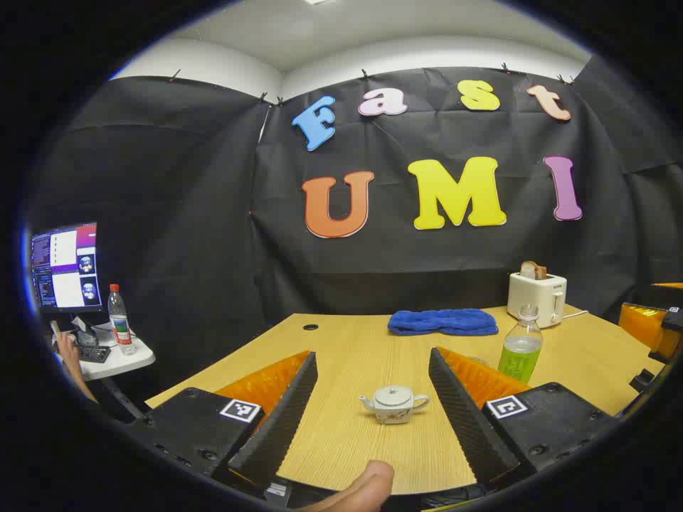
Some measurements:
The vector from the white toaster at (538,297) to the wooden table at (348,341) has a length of 56 centimetres.
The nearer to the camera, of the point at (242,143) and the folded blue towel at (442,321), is the folded blue towel at (442,321).
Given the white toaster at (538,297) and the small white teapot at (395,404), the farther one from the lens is the white toaster.
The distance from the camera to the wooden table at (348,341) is 61 centimetres.
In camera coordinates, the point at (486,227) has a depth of 68 centimetres.
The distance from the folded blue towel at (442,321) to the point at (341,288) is 42 centimetres.
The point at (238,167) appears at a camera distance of 95 centimetres.
